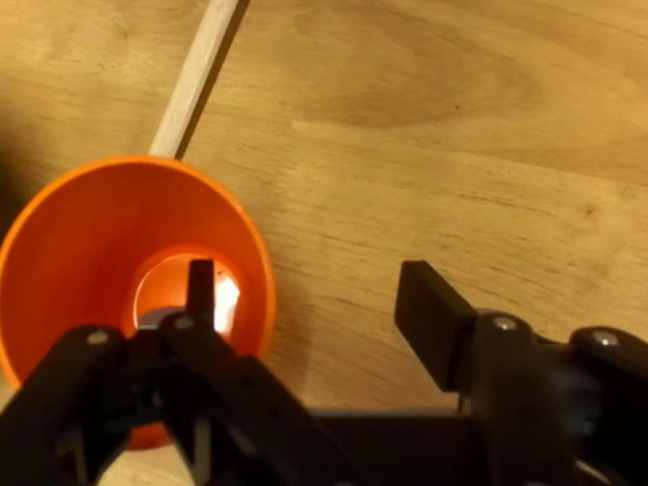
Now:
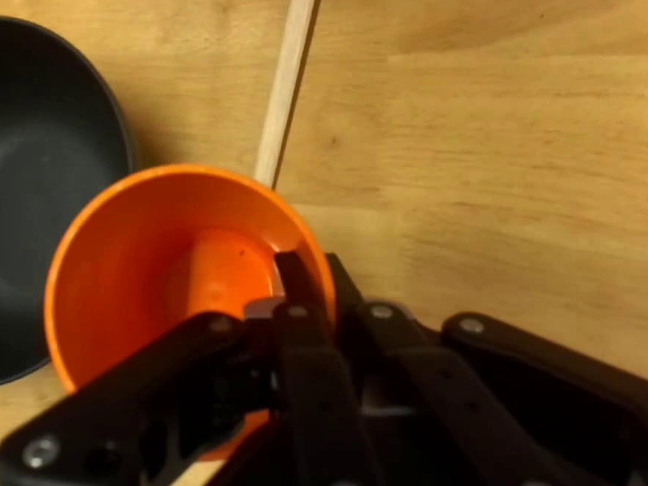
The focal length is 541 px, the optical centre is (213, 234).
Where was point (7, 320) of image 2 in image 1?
out of view
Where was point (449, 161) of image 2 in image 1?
[339, 249]
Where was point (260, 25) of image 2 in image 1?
[160, 60]
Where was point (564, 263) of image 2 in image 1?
hidden
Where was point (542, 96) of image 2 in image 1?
[445, 194]
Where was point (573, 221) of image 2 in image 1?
hidden
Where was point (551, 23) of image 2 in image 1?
[465, 117]
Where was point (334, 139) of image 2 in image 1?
hidden
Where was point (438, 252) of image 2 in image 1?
[310, 351]
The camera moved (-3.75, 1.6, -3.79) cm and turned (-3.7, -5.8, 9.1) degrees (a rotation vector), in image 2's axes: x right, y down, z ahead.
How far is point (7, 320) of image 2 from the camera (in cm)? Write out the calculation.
In image 1: out of view, so can't triangulate
Depth by eye ≈ 29.4 cm
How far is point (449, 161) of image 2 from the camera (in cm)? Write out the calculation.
In image 1: (339, 249)
Lens distortion: small
Without the rotation = (339, 249) rotated by (3.7, 5.8, -9.1) degrees = (396, 189)
Disparity in x = 396 − 449 = -53 px
Pixels from centre = 396 − 213 = 183 px
Depth = (focal length × move right − pixels from centre × move ahead) / disparity = (541 × (-3.75) − 183 × (-3.79)) / (-53) = (-2028.75 − (-693.57)) / (-53) = -1335.18 / (-53) = 25.2 cm
